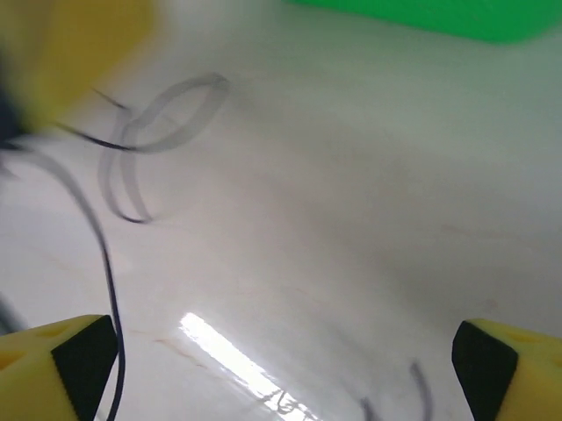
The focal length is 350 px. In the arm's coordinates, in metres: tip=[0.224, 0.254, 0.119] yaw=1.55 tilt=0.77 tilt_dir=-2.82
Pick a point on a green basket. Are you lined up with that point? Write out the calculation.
Green basket: pixel (500, 21)
Going straight down, the gripper lands at: (343, 316)
Offset right in the image ≈ 0.089 m
Offset up in the image ≈ 0.142 m
Image right, in the arm's axes = (cos(yaw), sin(yaw)) = (cos(1.55), sin(1.55)) = (0.021, 1.000)
Image up, in the arm's axes = (-sin(yaw), cos(yaw)) = (-1.000, 0.021)
Move = offset right · image right + offset up · image up = 0.089 · (0.021, 1.000) + 0.142 · (-1.000, 0.021) = (-0.140, 0.092) m
Target = tip + move = (0.224, 0.254) + (-0.140, 0.092) = (0.084, 0.346) m
Length of the move = √((-0.140)² + 0.092²) = 0.168 m
Lined up (within 0.02 m)? 0.168 ≥ 0.02, so no
